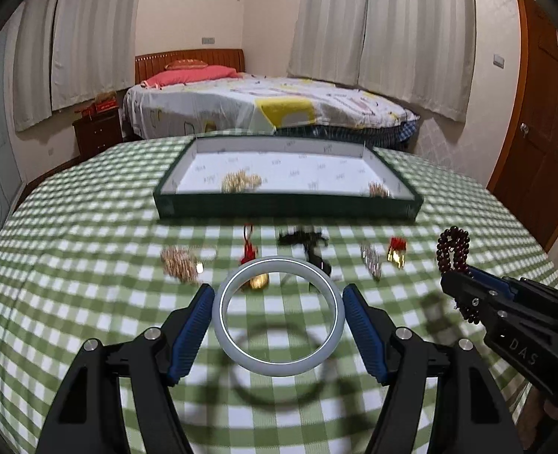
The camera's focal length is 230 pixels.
I need to know: is the spot at (471, 194) nearer the camera than the spot at (373, 240) is?
A: Yes
B: No
Answer: B
What's the camera's distance to the spot at (197, 382)?
A: 7.2 centimetres
B: 18.9 centimetres
C: 11.6 centimetres
D: 30.6 centimetres
Answer: C
Quick one: depth of the spot at (426, 163)?
A: 53.4 centimetres
B: 88.1 centimetres
C: 145.4 centimetres
Answer: A
Looking at this photo, what's the depth of the spot at (462, 262)?
A: 70.8 centimetres
B: 23.2 centimetres
C: 40.6 centimetres
D: 13.3 centimetres
Answer: D
Distance between the spot at (426, 163) and the spot at (433, 153) please
A: 120.3 centimetres
B: 14.8 centimetres
C: 29.8 centimetres
D: 59.8 centimetres
Answer: A
